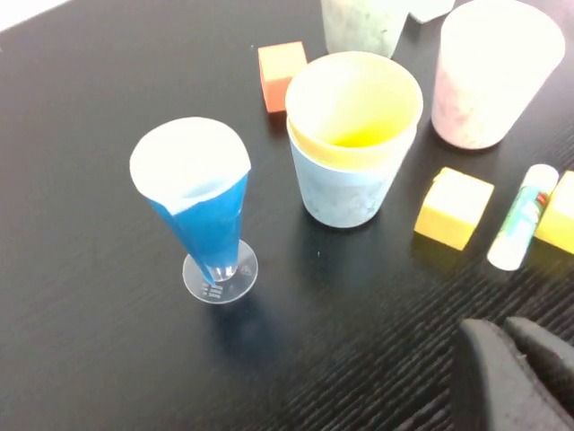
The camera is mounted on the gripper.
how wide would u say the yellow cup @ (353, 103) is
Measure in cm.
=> The yellow cup @ (353, 103): about 7.7 cm.
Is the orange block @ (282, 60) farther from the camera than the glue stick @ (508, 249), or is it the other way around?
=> Probably the orange block.
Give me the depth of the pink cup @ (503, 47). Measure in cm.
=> It's roughly 40.3 cm from the lens.
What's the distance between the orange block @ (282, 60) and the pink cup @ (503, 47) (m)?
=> They're about 0.165 m apart.
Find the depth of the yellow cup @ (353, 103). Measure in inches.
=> 14.0 in.
